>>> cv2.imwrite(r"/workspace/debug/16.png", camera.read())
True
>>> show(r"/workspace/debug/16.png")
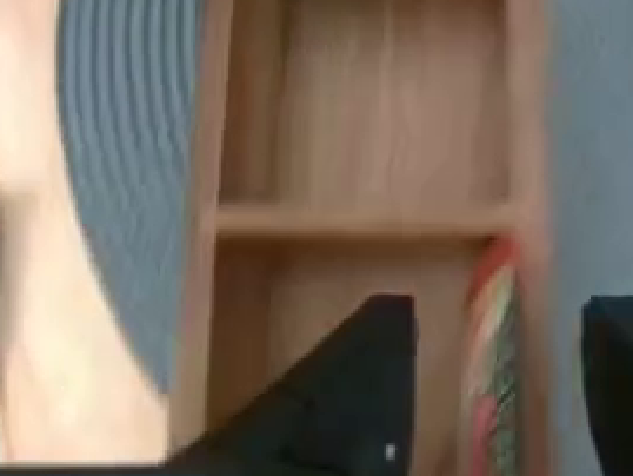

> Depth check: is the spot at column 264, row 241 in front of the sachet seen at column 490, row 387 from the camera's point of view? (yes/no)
no
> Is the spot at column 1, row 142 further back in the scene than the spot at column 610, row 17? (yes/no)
yes
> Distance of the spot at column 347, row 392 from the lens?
7.4 cm
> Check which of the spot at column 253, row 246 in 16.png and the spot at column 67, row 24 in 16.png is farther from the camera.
the spot at column 67, row 24 in 16.png
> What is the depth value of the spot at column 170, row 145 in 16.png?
23.1 cm
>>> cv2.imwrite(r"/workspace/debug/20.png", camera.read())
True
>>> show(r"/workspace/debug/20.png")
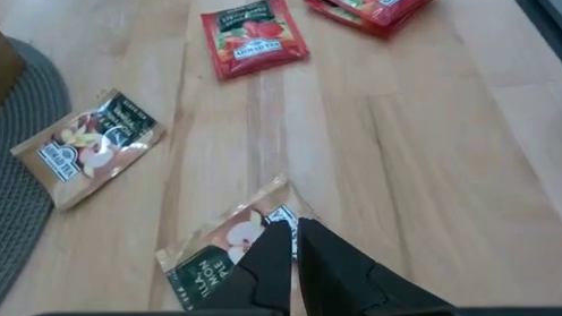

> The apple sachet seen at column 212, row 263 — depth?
16.6 cm
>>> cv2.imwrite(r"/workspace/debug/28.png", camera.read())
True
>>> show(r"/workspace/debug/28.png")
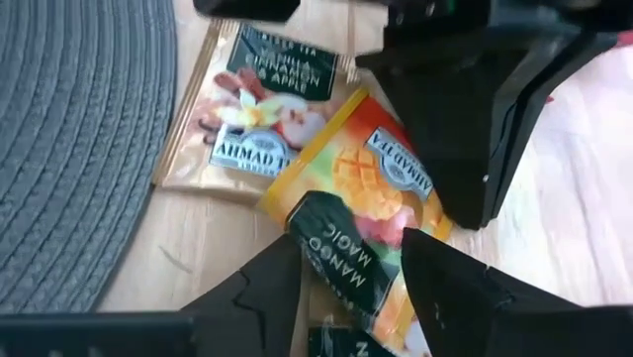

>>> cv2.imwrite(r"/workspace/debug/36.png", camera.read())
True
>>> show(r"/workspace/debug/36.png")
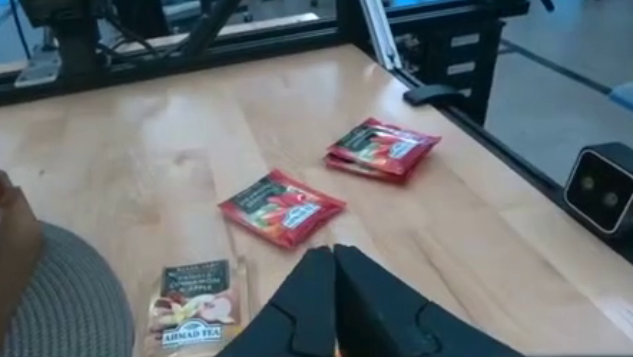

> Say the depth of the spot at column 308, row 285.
8.2 cm
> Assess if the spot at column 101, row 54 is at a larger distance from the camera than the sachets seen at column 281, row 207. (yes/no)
yes
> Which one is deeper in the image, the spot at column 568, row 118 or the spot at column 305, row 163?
the spot at column 568, row 118
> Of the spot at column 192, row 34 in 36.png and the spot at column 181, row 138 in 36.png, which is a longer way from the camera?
the spot at column 192, row 34 in 36.png
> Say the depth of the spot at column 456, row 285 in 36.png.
28.0 cm
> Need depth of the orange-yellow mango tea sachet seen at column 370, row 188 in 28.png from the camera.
11.2 cm
